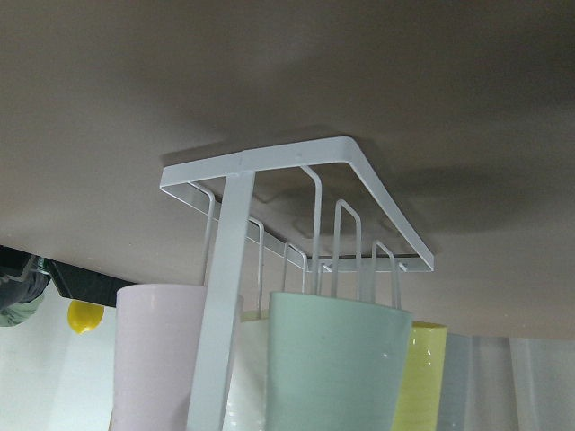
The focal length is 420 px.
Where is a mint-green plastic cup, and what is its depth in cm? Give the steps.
Position in the image: (338, 350)
Edge pixels: (268, 361), (402, 366)
Apparent size = sqrt((402 - 268)**2 + (366 - 361)**2) = 134 px
True size ~ 6.6 cm
Depth = focal length * true size / apparent size = 420 * 6.6 / 134 = 20.7 cm
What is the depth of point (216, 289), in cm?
22.0
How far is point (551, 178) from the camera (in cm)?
23.2
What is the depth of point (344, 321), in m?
0.192
